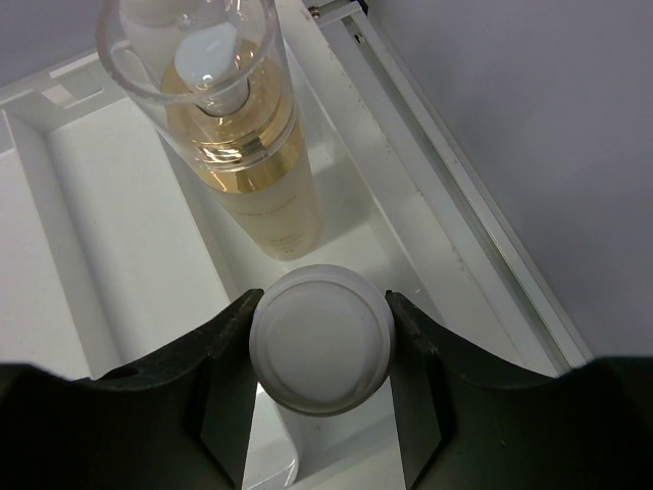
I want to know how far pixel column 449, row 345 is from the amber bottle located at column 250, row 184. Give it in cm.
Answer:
8.0
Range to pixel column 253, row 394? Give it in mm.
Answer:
123
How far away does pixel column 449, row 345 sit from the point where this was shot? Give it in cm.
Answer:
9.1
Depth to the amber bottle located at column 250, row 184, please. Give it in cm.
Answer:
13.3
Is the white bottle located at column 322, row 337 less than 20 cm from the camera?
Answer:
Yes
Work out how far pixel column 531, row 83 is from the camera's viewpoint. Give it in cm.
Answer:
21.2
